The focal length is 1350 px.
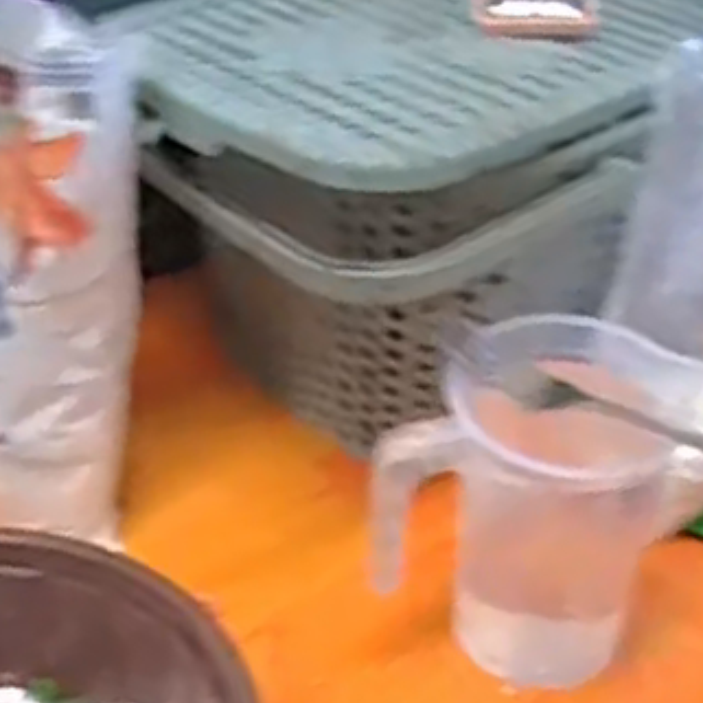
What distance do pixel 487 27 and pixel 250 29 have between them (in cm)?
11.3

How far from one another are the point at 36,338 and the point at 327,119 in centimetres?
14.6

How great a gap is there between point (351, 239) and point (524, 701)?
20.8 cm

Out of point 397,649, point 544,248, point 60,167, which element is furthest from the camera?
point 544,248

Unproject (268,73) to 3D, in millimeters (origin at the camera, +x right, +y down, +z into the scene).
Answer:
(-37, -123, 596)

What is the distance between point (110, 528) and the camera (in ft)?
1.99

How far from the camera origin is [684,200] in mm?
584

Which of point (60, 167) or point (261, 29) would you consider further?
point (261, 29)

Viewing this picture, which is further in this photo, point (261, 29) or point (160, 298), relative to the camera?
point (160, 298)

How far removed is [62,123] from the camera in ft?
1.67

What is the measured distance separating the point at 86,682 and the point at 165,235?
0.27m

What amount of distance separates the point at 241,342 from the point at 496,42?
206mm

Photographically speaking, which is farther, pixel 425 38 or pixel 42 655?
pixel 425 38

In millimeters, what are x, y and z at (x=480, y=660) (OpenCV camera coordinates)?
(53, 127, 558)

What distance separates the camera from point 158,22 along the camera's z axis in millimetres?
634

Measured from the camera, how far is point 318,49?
0.62 m

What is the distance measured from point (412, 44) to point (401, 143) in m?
0.12

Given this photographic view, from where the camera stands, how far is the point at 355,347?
629 millimetres

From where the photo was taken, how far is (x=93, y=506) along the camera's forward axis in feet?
1.96

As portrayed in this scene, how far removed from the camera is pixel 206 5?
2.191ft

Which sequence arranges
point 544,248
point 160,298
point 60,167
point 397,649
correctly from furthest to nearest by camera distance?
point 160,298
point 544,248
point 397,649
point 60,167

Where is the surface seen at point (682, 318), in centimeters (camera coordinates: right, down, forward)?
(15.0, -1.5, 60.3)

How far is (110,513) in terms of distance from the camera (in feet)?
1.99
